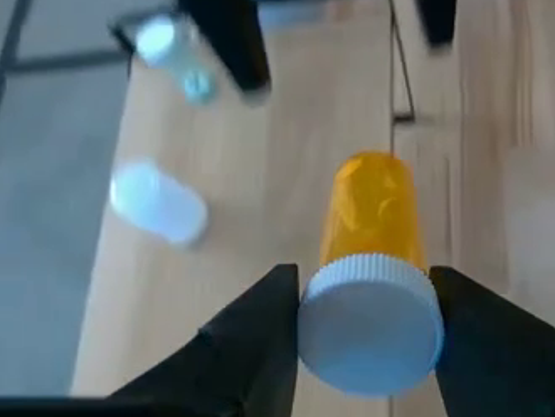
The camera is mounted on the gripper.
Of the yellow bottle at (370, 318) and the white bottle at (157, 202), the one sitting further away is the white bottle.
